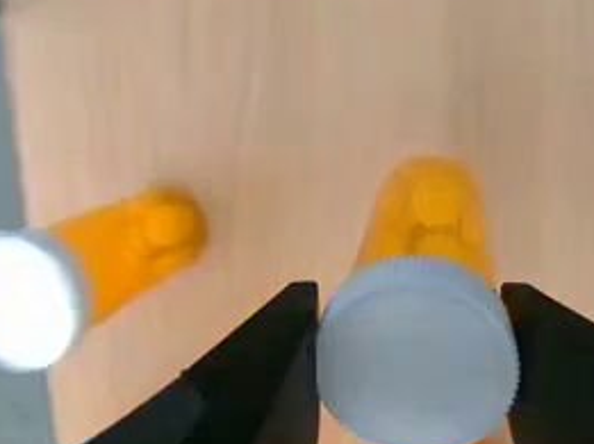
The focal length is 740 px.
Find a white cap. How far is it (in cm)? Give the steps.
Location: (417, 342)
Edges: (317, 356), (517, 356)
Size in the image = 517 - 317 = 200 px
Physical size ~ 2.3 cm
Distance = focal length * physical size / size in the image = 740 * 2.3 / 200 = 8.5 cm
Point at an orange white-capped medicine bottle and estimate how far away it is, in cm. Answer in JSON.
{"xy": [48, 281], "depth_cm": 13.3}
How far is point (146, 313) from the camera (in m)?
0.198
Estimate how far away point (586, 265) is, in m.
0.169
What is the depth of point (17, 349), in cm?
13.6
